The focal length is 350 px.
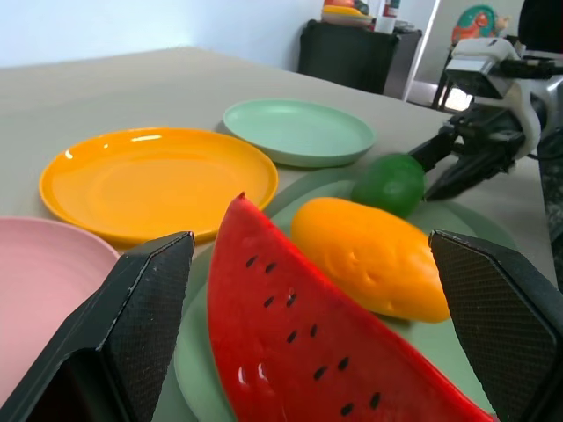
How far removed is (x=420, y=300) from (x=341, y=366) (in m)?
0.091

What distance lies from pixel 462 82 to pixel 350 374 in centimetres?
26.1

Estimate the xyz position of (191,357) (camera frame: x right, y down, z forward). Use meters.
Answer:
(-0.046, 0.073, 0.174)

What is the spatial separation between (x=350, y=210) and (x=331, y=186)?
127 mm

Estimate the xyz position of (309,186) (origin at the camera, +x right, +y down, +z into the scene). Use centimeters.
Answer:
(2.7, -2.6, 34.1)

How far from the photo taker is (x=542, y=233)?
0.312 m

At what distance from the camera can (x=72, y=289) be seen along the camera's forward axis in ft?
0.659

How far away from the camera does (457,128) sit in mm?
299

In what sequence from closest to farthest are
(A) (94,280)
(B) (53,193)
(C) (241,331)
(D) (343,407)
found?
(D) (343,407) < (C) (241,331) < (A) (94,280) < (B) (53,193)

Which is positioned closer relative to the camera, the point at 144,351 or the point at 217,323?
the point at 144,351

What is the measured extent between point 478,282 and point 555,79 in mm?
281

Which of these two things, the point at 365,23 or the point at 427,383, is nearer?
the point at 427,383

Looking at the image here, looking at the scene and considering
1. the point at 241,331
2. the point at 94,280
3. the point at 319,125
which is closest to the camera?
the point at 241,331

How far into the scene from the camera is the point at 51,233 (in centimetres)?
22.6

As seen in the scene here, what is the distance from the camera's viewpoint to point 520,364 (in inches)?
2.51

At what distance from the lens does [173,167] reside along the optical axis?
34.6 cm

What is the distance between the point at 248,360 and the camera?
144mm

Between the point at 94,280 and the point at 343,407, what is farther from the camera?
the point at 94,280

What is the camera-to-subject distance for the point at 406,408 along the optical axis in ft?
0.315

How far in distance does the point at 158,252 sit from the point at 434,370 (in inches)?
3.21

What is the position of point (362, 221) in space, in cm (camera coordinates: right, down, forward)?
(4.9, 0.5, 21.1)

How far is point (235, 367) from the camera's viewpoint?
147 mm

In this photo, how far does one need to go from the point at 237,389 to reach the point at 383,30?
1.195 m
